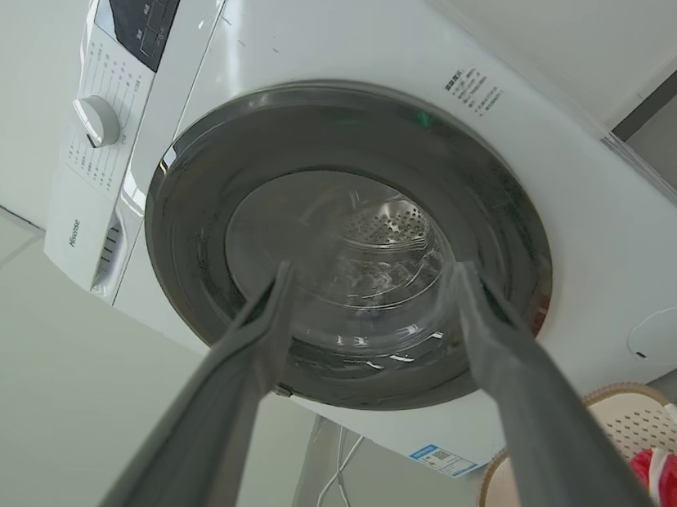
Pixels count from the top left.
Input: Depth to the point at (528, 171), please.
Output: It's about 397 millimeters away.
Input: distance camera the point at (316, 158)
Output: About 419 millimeters from the camera.
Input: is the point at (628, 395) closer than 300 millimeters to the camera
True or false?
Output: false
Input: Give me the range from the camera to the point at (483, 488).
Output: The depth is 556 millimeters.
